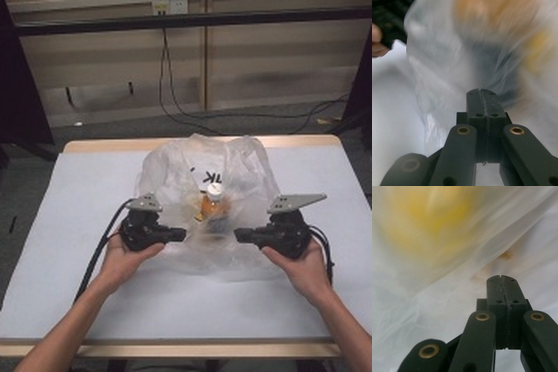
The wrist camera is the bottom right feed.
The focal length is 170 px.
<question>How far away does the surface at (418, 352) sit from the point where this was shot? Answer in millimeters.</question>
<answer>57 mm or so.</answer>
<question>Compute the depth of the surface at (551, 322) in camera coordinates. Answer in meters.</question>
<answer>I'd estimate 0.063 m.</answer>
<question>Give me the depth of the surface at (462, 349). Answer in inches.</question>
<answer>About 2.1 in.</answer>
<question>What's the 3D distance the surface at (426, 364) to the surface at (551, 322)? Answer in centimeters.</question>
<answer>It's about 4.7 cm.</answer>
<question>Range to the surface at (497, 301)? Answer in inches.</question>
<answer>Depth: 3.1 in.</answer>
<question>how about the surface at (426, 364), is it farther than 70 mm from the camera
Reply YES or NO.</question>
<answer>NO</answer>
